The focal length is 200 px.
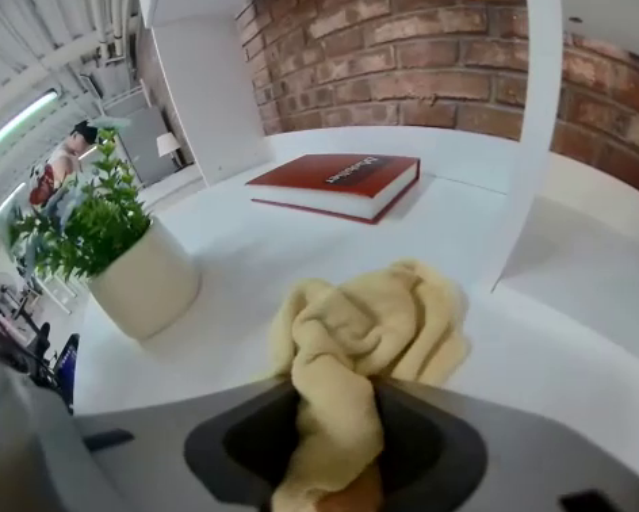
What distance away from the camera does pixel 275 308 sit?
16.7 centimetres

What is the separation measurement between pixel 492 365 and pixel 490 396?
2.1 centimetres

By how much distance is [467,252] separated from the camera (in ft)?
0.556

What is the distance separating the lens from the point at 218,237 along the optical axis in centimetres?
29.3

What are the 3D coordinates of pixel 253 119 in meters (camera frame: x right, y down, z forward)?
(-0.217, -0.445, 0.602)

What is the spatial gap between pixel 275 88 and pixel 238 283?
70.1 centimetres

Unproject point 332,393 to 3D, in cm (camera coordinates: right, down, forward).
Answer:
(0.5, 6.0, 7.8)

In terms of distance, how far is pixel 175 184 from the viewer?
108.7 centimetres

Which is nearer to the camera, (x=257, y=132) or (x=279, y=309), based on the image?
(x=279, y=309)

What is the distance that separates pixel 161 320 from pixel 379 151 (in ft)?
1.427

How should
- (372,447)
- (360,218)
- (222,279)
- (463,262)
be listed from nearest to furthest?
(372,447), (463,262), (222,279), (360,218)

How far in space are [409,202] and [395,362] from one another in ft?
0.726

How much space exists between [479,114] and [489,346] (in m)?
0.387

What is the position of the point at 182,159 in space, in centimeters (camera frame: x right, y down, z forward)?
(-152.7, -109.2, 198.6)

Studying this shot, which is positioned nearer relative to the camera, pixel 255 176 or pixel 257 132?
pixel 255 176

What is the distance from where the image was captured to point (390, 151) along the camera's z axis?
0.360 m

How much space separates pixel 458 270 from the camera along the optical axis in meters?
0.156

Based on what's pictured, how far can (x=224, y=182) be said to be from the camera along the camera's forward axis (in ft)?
1.914

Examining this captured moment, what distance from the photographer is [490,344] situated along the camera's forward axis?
3.99 inches

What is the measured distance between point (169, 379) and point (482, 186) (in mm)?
458

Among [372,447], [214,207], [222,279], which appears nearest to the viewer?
[372,447]

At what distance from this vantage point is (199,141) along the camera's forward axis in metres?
0.525

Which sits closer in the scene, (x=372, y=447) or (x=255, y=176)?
(x=372, y=447)
